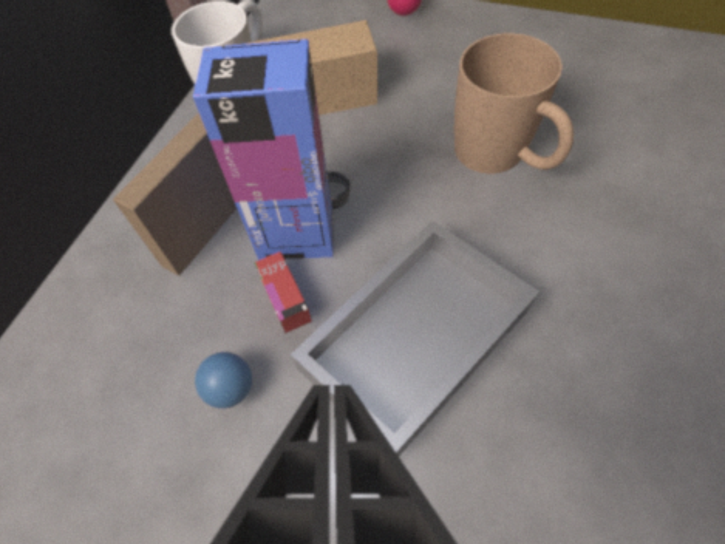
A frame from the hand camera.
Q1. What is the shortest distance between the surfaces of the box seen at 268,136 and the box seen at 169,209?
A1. 28 mm

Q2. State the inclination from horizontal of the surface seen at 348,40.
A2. 0°

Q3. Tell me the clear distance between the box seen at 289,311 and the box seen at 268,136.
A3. 7 mm

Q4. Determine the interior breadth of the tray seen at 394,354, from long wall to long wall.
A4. 79 mm

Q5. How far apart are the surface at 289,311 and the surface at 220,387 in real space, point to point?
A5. 74 mm

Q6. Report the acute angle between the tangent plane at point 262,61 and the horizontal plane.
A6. 0°

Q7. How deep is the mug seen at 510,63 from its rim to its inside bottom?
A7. 79 mm

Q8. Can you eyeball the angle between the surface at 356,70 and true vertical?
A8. 0°

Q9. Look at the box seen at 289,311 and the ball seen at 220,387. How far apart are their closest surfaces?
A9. 38 mm

